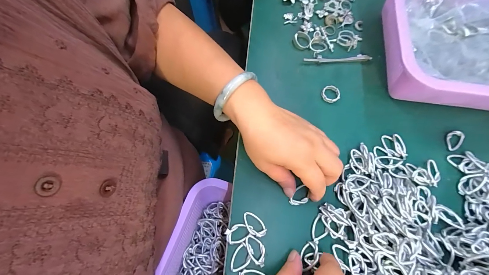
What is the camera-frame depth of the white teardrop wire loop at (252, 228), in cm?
25.0
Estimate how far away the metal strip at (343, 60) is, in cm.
32.7
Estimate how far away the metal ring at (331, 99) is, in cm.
30.6
